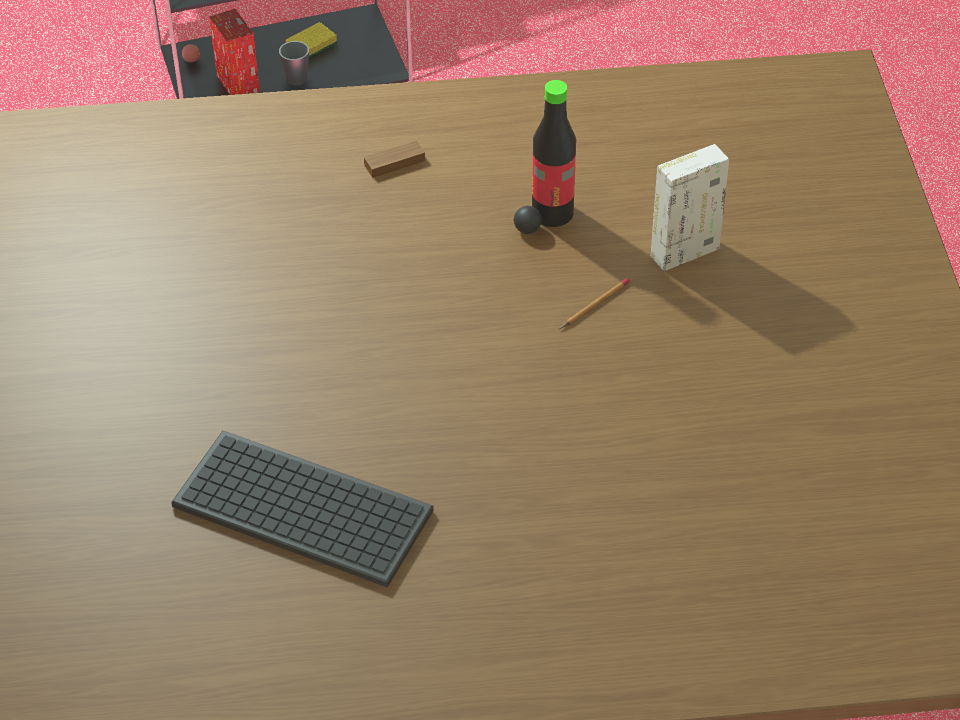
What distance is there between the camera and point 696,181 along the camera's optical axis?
8.878ft

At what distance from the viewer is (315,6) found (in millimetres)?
4642

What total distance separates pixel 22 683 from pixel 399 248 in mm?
837

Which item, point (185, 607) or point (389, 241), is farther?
point (389, 241)

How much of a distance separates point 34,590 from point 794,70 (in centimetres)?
141.6

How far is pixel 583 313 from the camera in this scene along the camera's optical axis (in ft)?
9.00

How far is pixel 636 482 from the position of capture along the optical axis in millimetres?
2549

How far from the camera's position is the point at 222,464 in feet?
8.37

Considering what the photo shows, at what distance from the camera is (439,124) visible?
9.905ft

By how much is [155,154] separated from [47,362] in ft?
1.41

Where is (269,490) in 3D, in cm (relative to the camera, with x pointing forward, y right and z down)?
(252.6, -26.4, 16.4)

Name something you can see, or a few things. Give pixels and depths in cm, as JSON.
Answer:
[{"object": "pen", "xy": [595, 302], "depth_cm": 275.5}, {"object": "bottle", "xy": [554, 159], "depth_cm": 277.3}]

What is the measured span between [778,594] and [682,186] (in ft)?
1.93

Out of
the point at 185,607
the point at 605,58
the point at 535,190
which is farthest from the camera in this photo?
the point at 605,58

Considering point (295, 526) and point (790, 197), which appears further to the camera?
point (790, 197)

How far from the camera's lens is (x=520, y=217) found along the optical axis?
2831 mm

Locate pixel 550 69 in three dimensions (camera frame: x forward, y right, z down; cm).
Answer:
(448.2, 15.7, -64.6)

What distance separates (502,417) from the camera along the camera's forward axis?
8.609 feet
